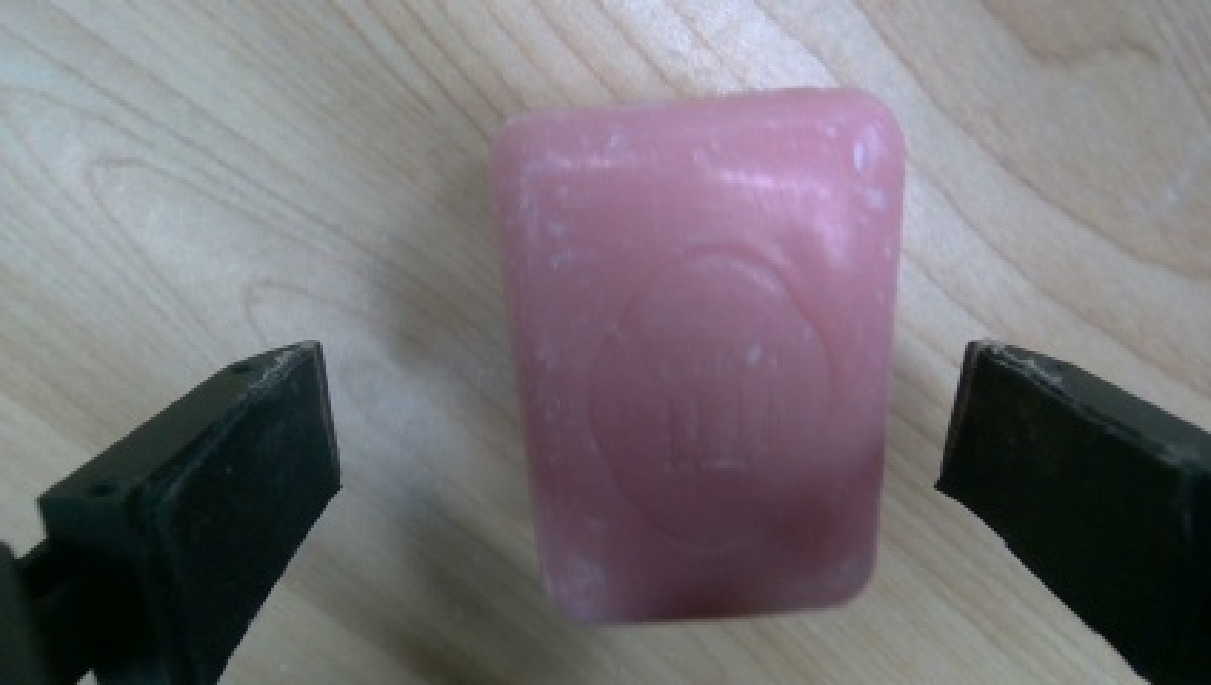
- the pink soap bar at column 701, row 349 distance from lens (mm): 77
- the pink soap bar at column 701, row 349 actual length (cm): 7
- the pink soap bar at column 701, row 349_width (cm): 5
